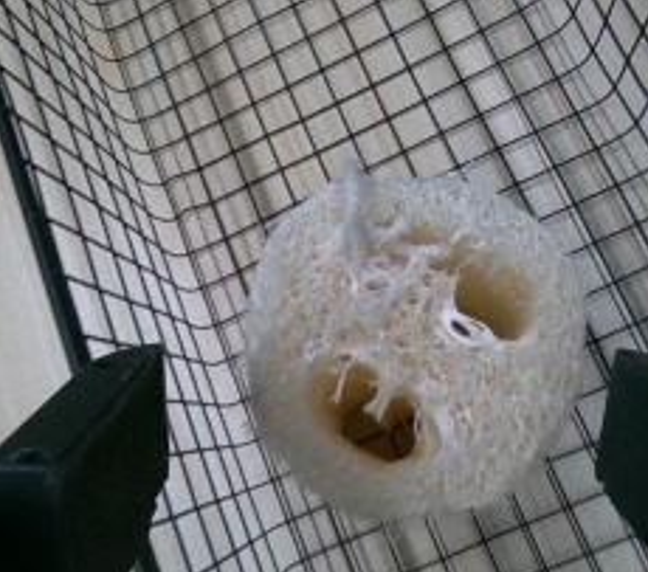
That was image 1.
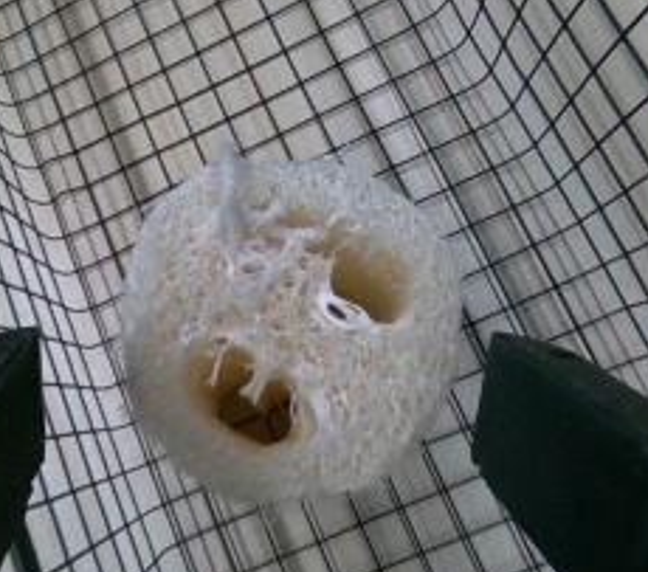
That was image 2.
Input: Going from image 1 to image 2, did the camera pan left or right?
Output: right
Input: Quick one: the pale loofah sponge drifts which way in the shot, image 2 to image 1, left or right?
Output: right
